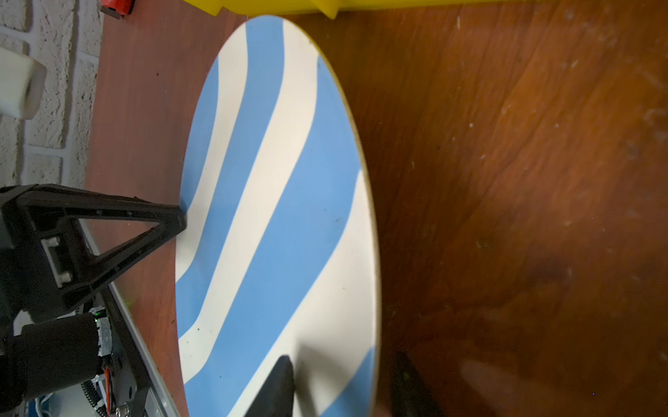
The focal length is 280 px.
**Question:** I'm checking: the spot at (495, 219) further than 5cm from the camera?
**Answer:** yes

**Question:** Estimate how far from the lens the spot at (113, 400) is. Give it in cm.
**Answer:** 28.6

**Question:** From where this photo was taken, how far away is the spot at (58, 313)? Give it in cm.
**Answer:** 18.3

